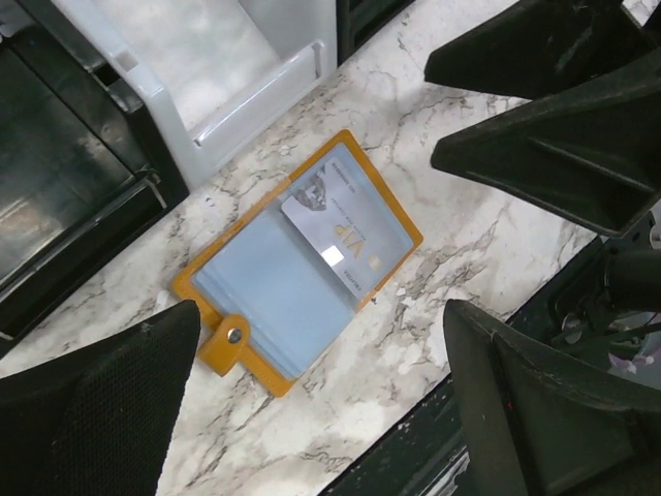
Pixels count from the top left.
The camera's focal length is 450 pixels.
Q1. Check whether the width of the pale grey credit card seen at (337, 209) is under 4 cm.
A: Yes
B: No
A1. B

Q2. At what distance from the camera does the pale grey credit card seen at (337, 209) appear?
A: 30.8 cm
B: 47.2 cm
A2. A

